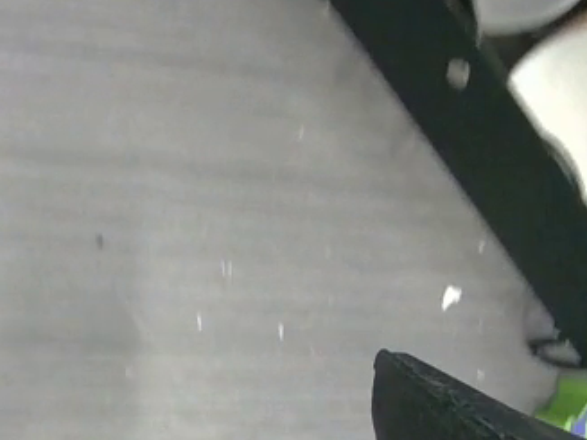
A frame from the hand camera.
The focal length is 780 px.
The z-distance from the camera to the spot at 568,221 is 30.1 centimeters.
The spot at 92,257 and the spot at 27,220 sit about 2.6 centimeters from each other.
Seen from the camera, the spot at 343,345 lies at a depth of 31.7 centimeters.
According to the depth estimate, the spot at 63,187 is 26.5 centimeters from the camera.
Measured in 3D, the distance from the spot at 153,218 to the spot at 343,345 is 9.5 centimeters.
